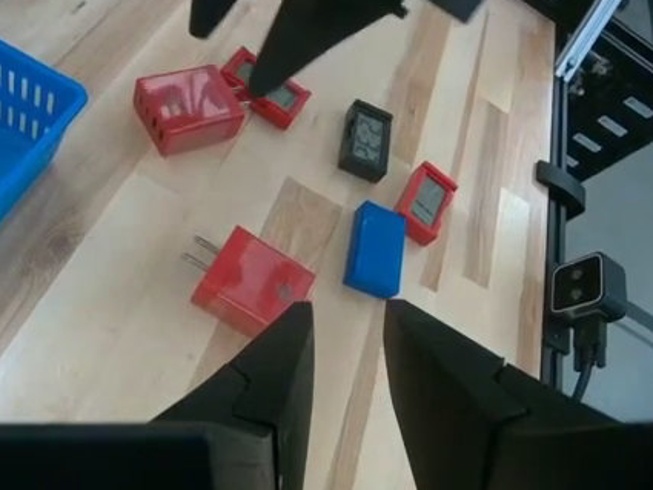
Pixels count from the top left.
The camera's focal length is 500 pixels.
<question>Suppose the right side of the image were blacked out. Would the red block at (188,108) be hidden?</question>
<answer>no</answer>
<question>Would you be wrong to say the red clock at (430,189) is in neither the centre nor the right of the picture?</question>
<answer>yes</answer>
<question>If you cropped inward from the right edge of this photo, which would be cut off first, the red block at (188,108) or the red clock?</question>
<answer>the red clock</answer>
